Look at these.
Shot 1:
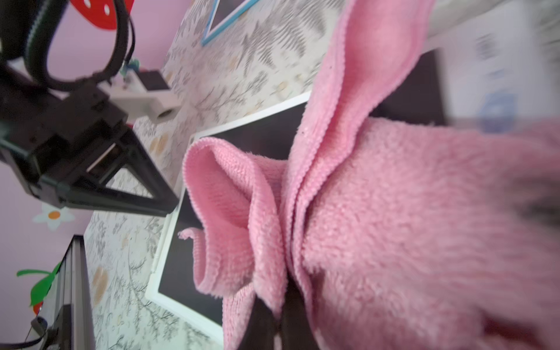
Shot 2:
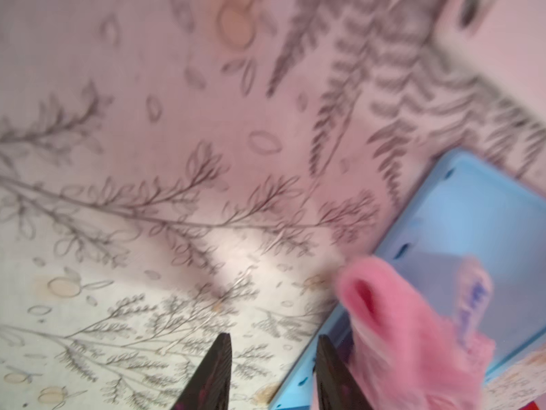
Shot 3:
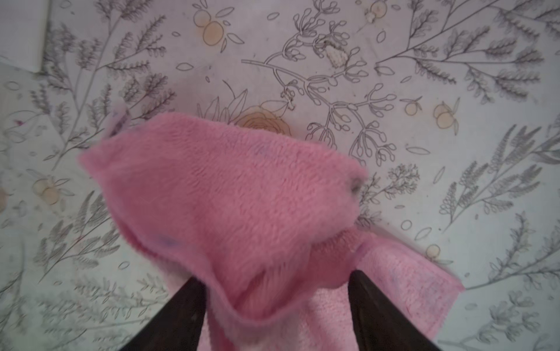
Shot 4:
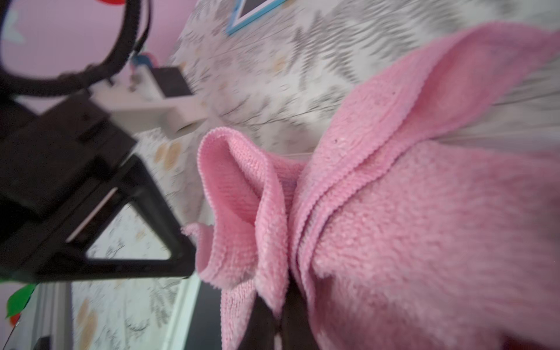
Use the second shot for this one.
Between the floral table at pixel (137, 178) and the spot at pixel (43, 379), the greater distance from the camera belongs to the spot at pixel (43, 379).
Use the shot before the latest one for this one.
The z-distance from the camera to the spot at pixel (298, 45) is 110 mm.
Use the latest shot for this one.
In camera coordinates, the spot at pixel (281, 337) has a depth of 63 mm.
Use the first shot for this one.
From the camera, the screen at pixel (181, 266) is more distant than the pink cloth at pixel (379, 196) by 117 mm.
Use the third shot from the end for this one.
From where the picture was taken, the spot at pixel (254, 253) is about 91 mm away.
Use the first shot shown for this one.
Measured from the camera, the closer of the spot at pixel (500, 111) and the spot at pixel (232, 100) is the spot at pixel (500, 111).
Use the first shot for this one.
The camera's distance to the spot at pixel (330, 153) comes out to 73 mm.
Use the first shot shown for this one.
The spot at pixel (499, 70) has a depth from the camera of 78 mm.
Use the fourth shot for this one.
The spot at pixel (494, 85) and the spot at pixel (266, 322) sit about 122 mm from each other.
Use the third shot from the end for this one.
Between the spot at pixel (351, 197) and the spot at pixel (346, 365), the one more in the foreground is the spot at pixel (351, 197).
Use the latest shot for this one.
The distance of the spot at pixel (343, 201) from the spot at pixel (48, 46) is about 574 mm.
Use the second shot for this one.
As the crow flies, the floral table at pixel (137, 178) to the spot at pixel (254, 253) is 47 mm.
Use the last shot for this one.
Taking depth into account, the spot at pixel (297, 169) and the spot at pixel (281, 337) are 64 mm apart.
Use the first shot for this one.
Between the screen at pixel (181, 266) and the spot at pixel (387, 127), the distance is 198 mm.
